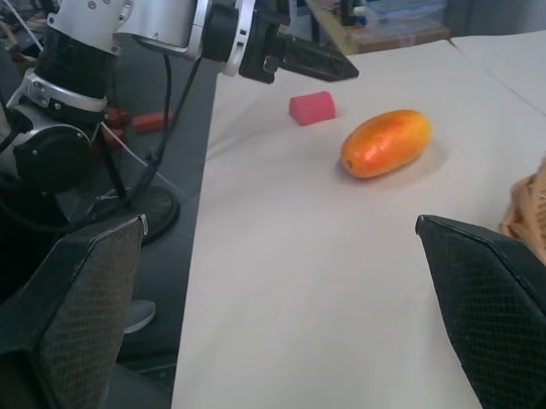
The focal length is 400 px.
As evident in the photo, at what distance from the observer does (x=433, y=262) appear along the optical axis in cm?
9.5

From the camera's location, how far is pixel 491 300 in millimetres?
72

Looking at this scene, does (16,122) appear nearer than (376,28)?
Yes

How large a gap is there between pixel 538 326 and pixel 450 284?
0.025m

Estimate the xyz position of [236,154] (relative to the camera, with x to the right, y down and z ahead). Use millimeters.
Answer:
(-42, -57, 454)

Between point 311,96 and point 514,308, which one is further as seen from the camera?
point 311,96

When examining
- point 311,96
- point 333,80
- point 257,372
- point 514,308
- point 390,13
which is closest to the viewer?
point 514,308

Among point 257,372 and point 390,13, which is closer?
point 257,372

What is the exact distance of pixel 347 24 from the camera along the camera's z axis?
3.849 ft

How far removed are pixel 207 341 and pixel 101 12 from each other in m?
0.248

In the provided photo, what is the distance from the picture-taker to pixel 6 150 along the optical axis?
0.964 feet

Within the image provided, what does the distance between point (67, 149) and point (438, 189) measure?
0.319 m

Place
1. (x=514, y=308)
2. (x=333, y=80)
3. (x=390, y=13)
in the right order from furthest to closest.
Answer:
1. (x=390, y=13)
2. (x=333, y=80)
3. (x=514, y=308)

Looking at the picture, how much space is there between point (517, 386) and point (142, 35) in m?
0.323

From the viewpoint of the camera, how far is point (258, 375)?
24.3cm

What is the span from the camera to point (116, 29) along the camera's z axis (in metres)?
0.301

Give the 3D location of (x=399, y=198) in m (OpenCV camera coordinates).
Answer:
(0.112, -0.005, 0.358)

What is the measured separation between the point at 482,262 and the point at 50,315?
0.074 m

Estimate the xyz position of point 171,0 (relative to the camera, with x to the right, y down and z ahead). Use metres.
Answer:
(-0.077, -0.156, 0.301)

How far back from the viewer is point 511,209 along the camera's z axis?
20.4 centimetres

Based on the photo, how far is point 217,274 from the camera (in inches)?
12.29

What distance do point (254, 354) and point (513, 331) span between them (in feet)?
0.686

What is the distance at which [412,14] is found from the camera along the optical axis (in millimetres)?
1054
